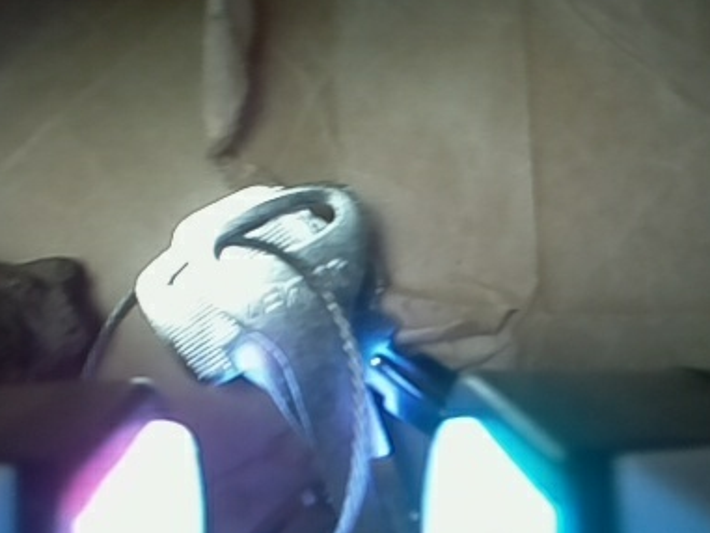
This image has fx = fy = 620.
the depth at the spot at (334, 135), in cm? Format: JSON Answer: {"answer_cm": 9.2}
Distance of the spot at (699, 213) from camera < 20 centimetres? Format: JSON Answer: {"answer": true}
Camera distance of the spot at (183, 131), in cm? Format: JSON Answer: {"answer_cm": 9.4}
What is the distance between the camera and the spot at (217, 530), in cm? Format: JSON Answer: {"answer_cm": 8.3}
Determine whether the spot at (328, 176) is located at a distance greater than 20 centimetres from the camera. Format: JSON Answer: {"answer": false}
